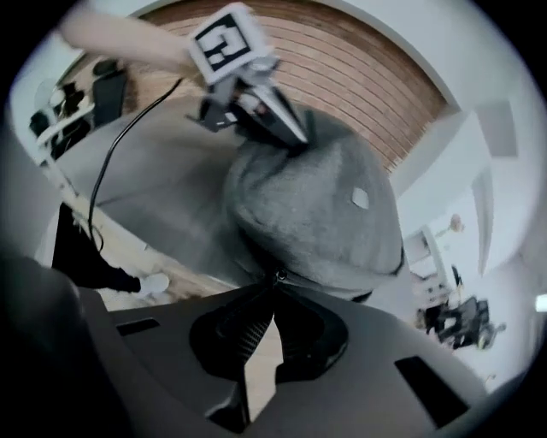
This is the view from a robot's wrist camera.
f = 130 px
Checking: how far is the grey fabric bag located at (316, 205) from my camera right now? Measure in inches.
5.0 in
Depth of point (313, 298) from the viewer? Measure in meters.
0.076 m
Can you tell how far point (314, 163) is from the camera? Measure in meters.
0.139 m
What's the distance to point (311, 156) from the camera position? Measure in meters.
0.145 m
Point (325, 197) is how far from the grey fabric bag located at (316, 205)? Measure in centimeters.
1.7 cm
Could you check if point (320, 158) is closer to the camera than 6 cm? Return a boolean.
False
